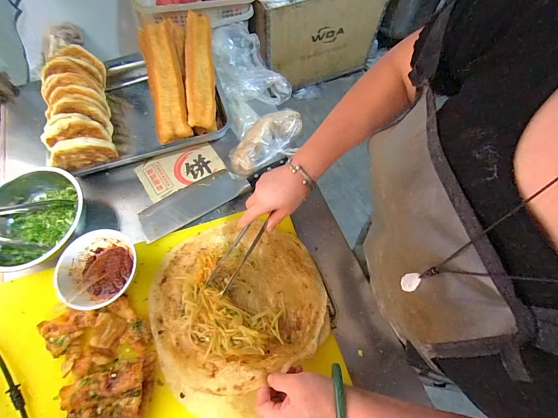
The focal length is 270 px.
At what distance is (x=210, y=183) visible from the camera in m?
0.559

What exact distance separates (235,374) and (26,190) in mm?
521

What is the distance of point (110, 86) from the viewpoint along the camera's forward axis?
65.6cm

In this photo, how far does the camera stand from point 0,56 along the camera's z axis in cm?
63.2

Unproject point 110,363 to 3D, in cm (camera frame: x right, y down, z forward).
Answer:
(-26.7, 24.4, 40.9)

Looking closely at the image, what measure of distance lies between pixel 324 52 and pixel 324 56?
0.024 meters

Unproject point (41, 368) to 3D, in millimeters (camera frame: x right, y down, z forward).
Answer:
(-382, 257, 411)

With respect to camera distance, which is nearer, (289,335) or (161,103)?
(289,335)

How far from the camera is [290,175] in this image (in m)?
0.412

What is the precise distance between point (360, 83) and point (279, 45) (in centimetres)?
118.3

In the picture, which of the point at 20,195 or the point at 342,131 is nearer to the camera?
the point at 342,131

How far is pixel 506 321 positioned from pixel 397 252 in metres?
0.107

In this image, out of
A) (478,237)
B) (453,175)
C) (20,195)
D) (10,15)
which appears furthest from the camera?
(10,15)

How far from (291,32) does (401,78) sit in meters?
1.214

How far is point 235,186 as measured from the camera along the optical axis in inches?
21.68

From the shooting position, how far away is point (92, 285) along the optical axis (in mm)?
448

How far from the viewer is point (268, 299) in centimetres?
45.8

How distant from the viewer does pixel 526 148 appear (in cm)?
17.5

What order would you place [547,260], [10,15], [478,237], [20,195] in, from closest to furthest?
[547,260]
[478,237]
[20,195]
[10,15]

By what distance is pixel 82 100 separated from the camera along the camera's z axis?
1.764 ft

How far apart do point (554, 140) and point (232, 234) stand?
1.412ft

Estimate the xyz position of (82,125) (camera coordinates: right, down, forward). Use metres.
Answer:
(-0.387, -0.165, 0.515)

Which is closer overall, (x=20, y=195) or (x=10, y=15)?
(x=20, y=195)
